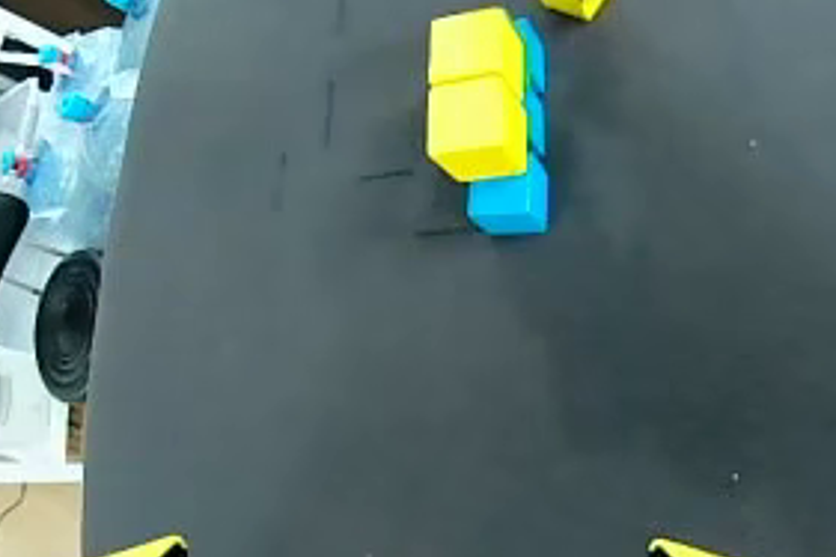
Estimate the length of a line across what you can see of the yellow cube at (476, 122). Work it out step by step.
Actual span: about 4.0 cm
Edges: (476, 78), (476, 180)
Apparent span = 180 - 78 = 102 px
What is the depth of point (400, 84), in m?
0.351
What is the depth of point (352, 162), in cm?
35.8
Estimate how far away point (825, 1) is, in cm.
24.1
